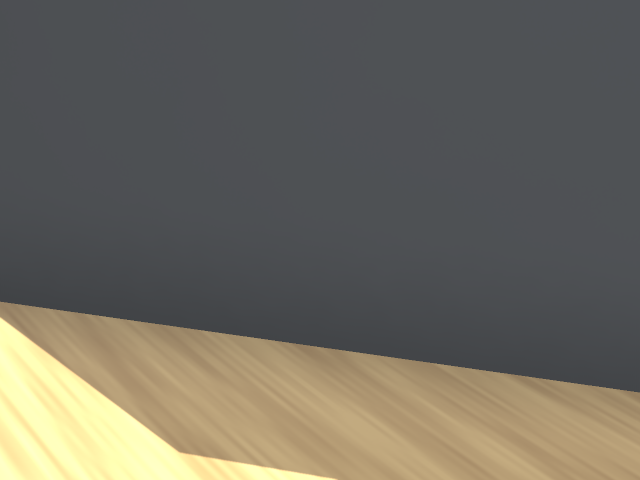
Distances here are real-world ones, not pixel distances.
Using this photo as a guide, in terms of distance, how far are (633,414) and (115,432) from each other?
137 mm

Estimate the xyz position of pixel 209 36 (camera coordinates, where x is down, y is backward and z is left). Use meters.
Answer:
(-0.058, -0.356, 0.031)

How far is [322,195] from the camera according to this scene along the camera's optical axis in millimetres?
359

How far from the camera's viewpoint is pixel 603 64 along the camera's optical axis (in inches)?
12.83

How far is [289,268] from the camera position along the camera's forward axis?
1.211ft

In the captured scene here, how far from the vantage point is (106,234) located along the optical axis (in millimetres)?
384

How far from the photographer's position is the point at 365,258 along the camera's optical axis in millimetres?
361

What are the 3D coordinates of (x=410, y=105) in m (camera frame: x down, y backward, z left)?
(-0.037, -0.344, -0.025)

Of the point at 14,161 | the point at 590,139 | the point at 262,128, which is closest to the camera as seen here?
the point at 590,139

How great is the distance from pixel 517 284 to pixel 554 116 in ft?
0.16

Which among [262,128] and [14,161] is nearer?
[262,128]

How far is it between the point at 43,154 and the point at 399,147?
112 mm

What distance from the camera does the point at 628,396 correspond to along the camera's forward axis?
346 millimetres

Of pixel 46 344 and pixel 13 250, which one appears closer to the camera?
pixel 46 344

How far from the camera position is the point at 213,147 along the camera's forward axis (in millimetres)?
365

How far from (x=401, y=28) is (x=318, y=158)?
0.146 feet

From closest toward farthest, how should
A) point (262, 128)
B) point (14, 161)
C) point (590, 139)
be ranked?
1. point (590, 139)
2. point (262, 128)
3. point (14, 161)

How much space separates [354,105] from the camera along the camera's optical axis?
1.145 feet

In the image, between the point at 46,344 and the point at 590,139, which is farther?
the point at 46,344

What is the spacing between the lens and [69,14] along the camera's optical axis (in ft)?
1.20

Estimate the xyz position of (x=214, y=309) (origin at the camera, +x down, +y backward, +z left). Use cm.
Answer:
(2.1, -38.0, 3.2)

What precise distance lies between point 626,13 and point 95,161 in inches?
6.32

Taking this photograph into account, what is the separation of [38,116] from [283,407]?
4.74 inches
